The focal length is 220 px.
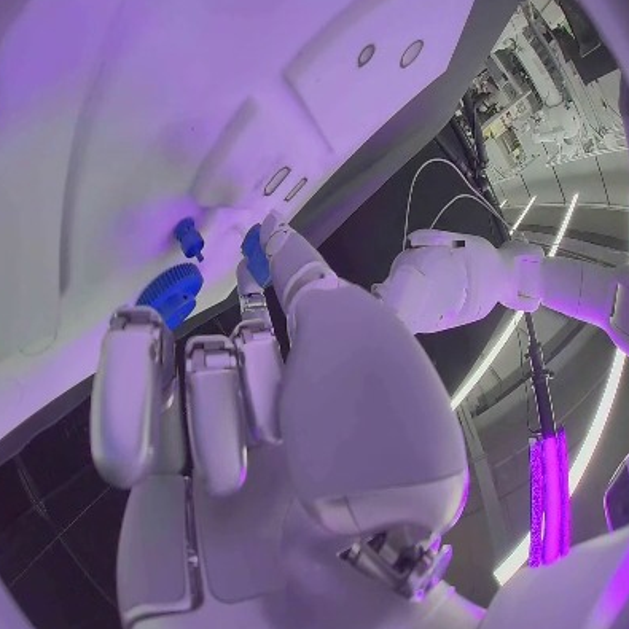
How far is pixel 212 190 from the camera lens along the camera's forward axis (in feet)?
0.321

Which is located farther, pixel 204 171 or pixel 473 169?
pixel 473 169

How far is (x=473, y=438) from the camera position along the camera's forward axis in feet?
6.764

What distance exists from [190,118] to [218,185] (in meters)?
0.039

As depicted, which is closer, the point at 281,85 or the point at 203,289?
the point at 281,85

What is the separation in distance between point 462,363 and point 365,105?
1.416m

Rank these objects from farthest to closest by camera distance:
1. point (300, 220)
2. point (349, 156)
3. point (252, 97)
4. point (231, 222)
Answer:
point (300, 220), point (349, 156), point (231, 222), point (252, 97)

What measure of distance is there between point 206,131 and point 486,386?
3713mm

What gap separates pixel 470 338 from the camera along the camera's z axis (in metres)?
1.126

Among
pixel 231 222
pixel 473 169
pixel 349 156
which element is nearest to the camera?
pixel 231 222

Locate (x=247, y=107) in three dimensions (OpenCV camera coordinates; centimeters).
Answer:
(-2.9, -7.5, 7.7)

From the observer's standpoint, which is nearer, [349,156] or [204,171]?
[204,171]

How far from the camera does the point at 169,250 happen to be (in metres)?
0.118

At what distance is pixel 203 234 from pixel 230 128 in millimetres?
75

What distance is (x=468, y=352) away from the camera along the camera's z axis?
115.2cm

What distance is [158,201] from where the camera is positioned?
8.1cm

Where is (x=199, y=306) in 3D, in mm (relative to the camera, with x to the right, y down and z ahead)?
(-152, -8, 261)

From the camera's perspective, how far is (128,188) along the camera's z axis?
0.060 m

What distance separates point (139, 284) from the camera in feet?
0.371

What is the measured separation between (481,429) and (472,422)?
387 millimetres

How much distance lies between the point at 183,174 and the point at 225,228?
0.075 metres

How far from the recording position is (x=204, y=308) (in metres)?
0.282

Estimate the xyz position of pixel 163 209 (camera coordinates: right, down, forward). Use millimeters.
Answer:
(-76, -43, 87)
